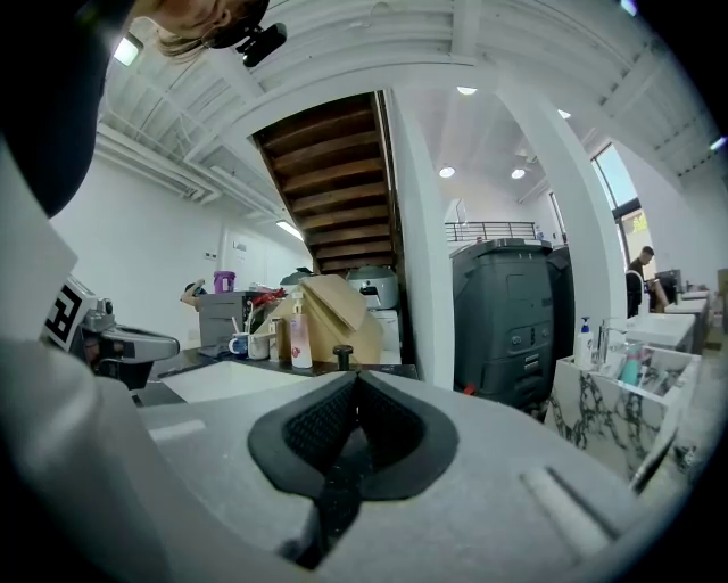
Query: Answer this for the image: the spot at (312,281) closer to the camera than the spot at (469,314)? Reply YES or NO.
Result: YES
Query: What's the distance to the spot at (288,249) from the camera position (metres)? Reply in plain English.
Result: The spot at (288,249) lies at roughly 3.92 m from the camera.
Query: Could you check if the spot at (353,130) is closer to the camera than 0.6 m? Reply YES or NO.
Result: NO
